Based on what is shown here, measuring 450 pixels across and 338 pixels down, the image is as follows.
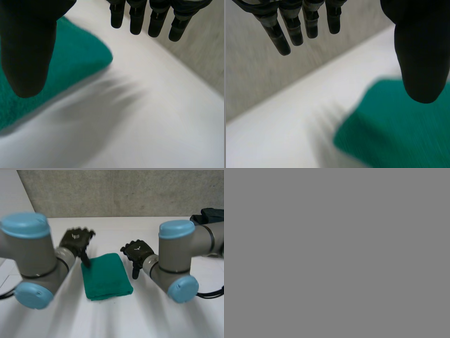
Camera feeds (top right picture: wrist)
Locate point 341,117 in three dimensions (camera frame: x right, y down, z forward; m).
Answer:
(0.008, 0.074, 0.314)

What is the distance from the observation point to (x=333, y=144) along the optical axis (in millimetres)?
260

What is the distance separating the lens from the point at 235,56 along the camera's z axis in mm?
540

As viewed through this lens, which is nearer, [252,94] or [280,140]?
[280,140]

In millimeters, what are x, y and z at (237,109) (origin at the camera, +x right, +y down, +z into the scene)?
(-438, 106, 594)

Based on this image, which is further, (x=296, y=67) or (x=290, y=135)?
(x=296, y=67)

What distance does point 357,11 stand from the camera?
0.709 m

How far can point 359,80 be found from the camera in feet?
1.387

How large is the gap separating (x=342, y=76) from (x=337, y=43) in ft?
0.920

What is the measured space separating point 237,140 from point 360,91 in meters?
0.416

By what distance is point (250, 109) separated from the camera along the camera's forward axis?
0.615 m

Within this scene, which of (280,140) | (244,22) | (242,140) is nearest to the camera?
(280,140)

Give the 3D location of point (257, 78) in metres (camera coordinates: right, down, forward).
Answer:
(-0.352, -0.027, 0.596)

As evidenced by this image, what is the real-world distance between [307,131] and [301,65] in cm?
40.9

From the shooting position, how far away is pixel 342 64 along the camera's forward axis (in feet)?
2.027

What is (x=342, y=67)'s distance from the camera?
0.586 meters

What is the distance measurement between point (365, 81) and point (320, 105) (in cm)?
14.6

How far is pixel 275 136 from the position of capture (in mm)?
358

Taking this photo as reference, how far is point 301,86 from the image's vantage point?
1.965 feet

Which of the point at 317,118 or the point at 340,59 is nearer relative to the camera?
the point at 317,118

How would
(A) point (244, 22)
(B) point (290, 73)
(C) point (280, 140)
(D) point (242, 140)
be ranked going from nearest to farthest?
(C) point (280, 140)
(D) point (242, 140)
(A) point (244, 22)
(B) point (290, 73)

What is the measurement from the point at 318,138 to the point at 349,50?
1.838ft

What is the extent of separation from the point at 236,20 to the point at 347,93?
19.84 inches
